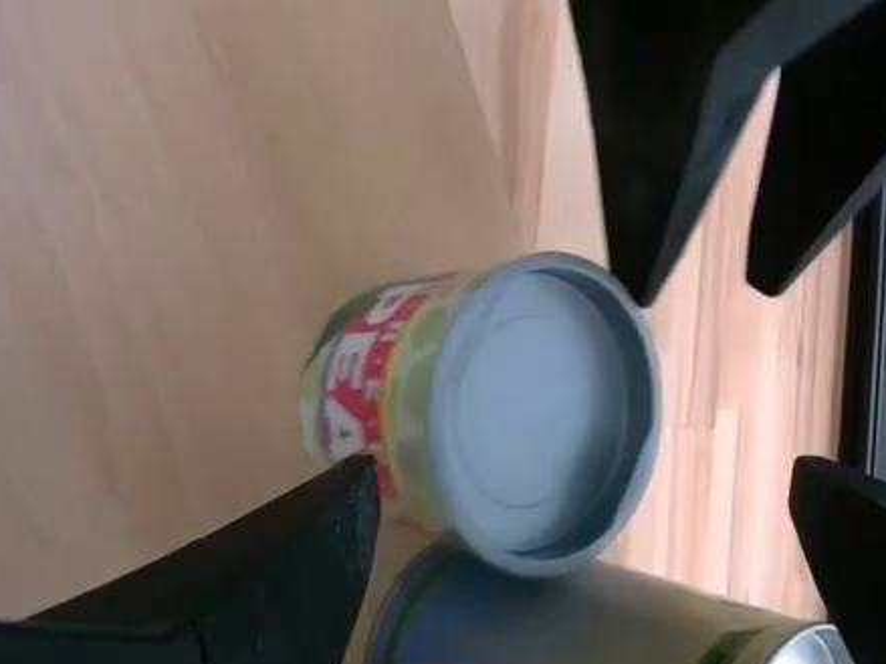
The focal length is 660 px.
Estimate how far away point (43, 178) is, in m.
0.120
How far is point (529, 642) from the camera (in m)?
0.131
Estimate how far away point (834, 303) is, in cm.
44.5
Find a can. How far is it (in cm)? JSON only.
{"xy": [483, 380], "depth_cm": 12.3}
